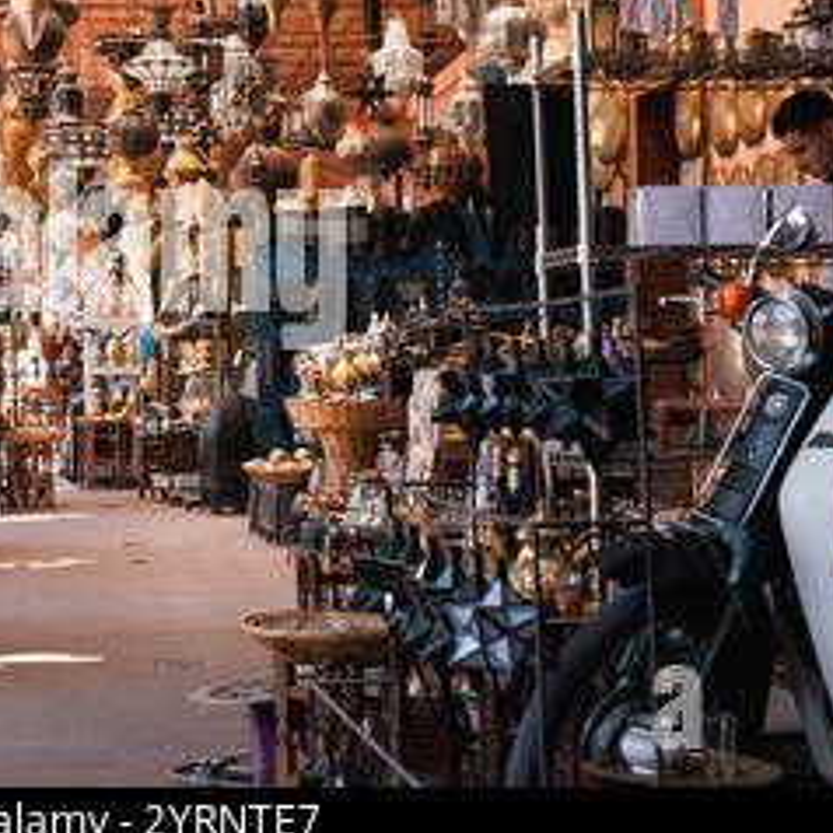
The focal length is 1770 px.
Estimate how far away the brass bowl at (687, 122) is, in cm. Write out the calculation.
Endpoints: (688, 87), (688, 158)
Real size ≈ 34.9 cm
Apparent size = 158 - 87 = 71 px
Depth = focal length * real size / apparent size = 1770 * 34.9 / 71 = 870.0 cm
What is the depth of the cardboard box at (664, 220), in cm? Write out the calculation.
Endpoints: (626, 216), (703, 216)
Real size ≈ 20.8 cm
Apparent size = 703 - 626 = 77 px
Depth = focal length * real size / apparent size = 1770 * 20.8 / 77 = 478.1 cm
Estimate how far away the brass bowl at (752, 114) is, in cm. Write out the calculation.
Endpoints: (752, 88), (752, 147)
Real size ≈ 28.1 cm
Apparent size = 147 - 88 = 59 px
Depth = focal length * real size / apparent size = 1770 * 28.1 / 59 = 843.0 cm
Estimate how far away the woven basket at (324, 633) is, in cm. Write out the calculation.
Endpoints: (243, 631), (388, 634)
Real size ≈ 33.3 cm
Apparent size = sqrt((388 - 243)^2 + (634 - 631)^2) = 145 px
Depth = focal length * real size / apparent size = 1770 * 33.3 / 145 = 406.5 cm
